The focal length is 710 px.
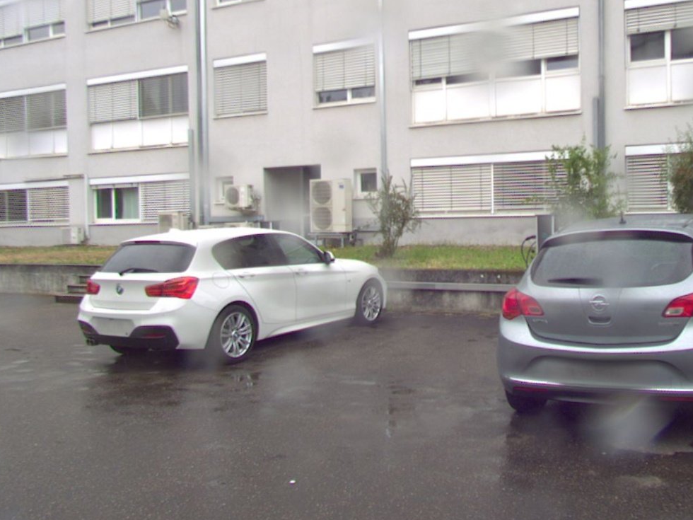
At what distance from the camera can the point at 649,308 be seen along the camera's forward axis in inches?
168

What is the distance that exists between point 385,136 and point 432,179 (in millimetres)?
1633

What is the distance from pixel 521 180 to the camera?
15721mm

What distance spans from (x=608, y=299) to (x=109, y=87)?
21.4 metres

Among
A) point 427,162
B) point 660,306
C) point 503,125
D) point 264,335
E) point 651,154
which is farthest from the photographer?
point 427,162

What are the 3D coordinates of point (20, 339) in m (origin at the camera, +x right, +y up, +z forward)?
(-4.43, -1.04, 10.45)

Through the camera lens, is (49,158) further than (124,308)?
Yes

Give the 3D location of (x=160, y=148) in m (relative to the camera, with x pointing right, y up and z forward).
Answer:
(-5.52, 3.28, 21.95)

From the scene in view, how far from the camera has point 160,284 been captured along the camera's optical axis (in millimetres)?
7407

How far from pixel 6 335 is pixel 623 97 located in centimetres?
1210

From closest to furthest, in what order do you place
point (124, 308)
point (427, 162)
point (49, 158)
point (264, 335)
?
point (124, 308) → point (264, 335) → point (427, 162) → point (49, 158)

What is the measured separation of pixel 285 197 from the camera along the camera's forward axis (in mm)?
20510

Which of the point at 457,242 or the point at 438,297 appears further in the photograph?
the point at 457,242

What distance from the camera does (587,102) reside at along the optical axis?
14.7m

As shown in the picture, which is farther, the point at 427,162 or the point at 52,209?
the point at 52,209

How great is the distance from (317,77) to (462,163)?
15.8ft

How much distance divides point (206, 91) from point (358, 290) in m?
12.7

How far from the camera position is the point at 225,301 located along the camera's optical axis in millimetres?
7621

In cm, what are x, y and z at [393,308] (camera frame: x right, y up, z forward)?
(77, -76, 1141)

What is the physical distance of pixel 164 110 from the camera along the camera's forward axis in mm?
21873

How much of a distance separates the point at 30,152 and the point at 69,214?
9.74 ft

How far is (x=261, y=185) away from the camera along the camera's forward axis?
65.0ft

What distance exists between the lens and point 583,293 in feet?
14.9
